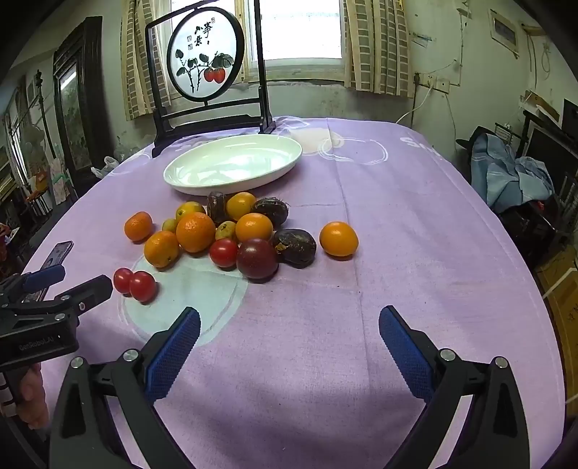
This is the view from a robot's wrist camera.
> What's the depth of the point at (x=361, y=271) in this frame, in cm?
Estimated at 21 cm.
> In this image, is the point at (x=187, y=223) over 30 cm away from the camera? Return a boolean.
False
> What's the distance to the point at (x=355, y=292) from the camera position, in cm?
I'd estimate 19 cm.
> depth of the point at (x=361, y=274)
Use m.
0.21 m.
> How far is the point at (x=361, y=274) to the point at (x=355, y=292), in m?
They're about 0.02 m apart.
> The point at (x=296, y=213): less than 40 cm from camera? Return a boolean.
True
